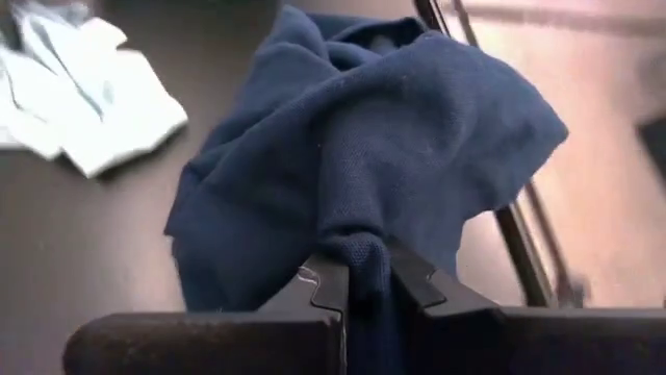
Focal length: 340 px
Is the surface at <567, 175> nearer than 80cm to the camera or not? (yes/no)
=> No.
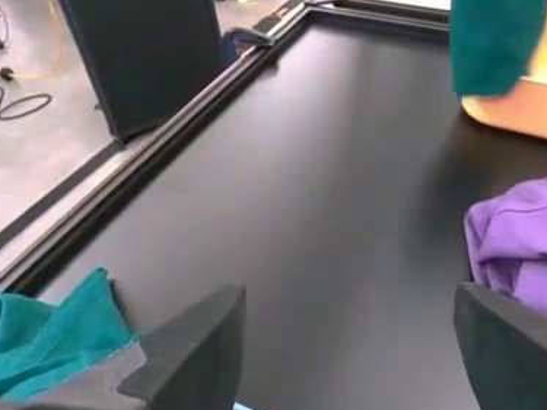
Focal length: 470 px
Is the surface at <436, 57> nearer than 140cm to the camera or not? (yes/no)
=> Yes.
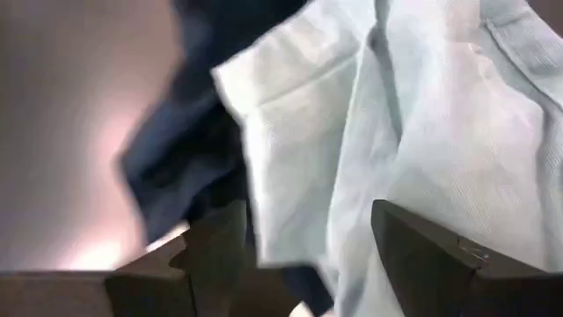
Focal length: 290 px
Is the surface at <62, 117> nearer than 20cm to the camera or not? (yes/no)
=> No.
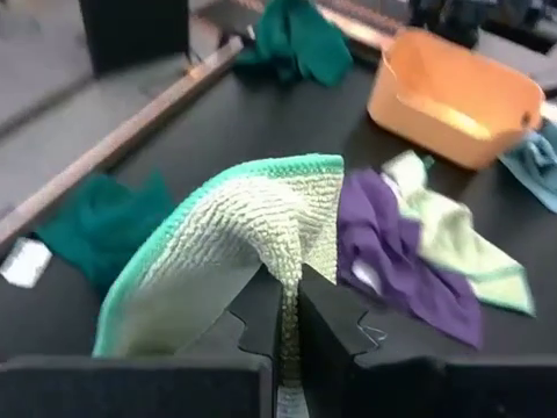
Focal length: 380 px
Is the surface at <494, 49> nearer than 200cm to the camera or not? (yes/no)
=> Yes.
